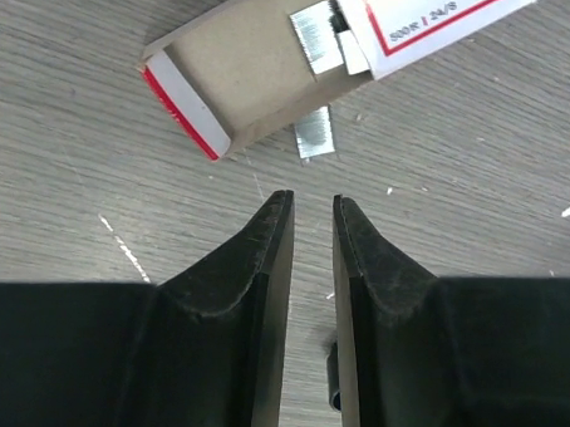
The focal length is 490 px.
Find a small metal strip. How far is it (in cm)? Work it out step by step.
Position in the image: (313, 128)
Edges: (295, 136), (331, 130)
Size in pixels = √((331 − 295)² + (136 − 130)²) = 36 px
Physical size ≈ 1.2 cm
Distance from the camera = focal length × physical size ÷ size in pixels = 490 × 1.2 ÷ 36 = 16.3 cm
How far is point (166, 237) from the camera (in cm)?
17.8
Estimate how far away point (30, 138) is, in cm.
14.8
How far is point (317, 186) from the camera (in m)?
0.17
